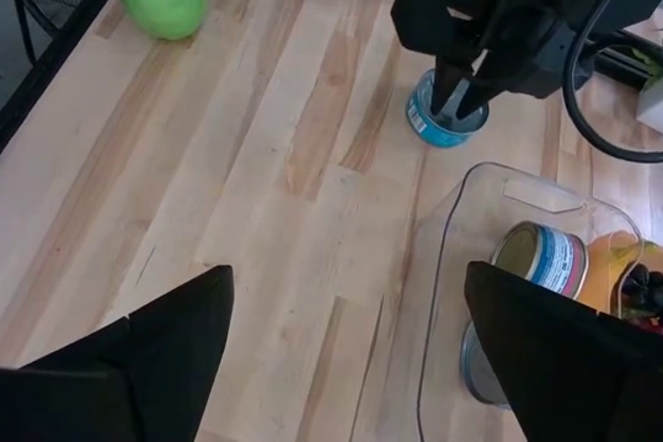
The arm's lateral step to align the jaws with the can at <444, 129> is 0.119 m right.
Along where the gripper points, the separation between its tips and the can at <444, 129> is 0.331 m.
